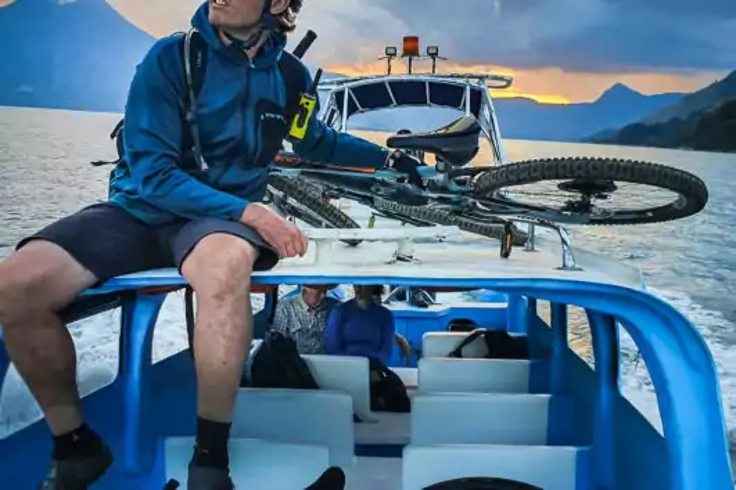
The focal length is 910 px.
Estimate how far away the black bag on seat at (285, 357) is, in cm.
262.3
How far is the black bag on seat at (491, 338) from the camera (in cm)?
328.5
